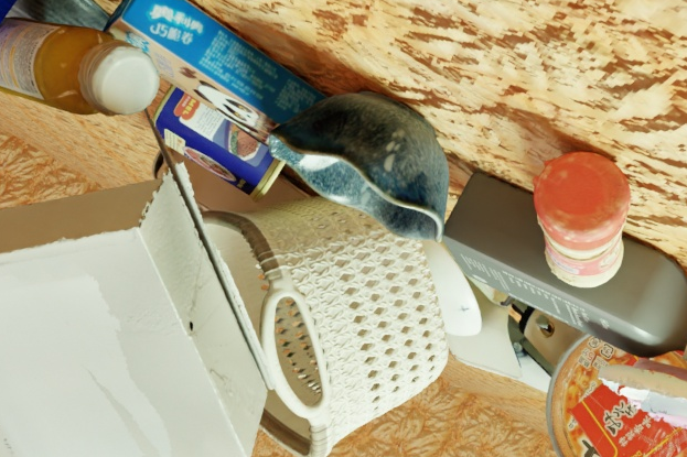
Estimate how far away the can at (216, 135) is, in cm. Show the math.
Edge pixels: (151, 105), (275, 181)
Real size ≈ 10.5 cm
Apparent size = √((275 − 151)² + (181 − 105)²) = 145 px
Focal length ≈ 1010 px
Depth = focal length × real size ÷ apparent size = 1010 × 10.5 ÷ 145 = 73.1 cm
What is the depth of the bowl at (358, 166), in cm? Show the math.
Edge pixels: (270, 132), (445, 221)
Real size ≈ 10.8 cm
Apparent size = √((445 − 270)² + (221 − 132)²) = 196 px
Depth = focal length × real size ÷ apparent size = 1010 × 10.8 ÷ 196 = 55.7 cm
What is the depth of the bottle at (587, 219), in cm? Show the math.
Edge pixels: (581, 151), (581, 287)
Real size ≈ 6.6 cm
Apparent size = 287 − 151 = 136 px
Depth = focal length × real size ÷ apparent size = 1010 × 6.6 ÷ 136 = 49.0 cm
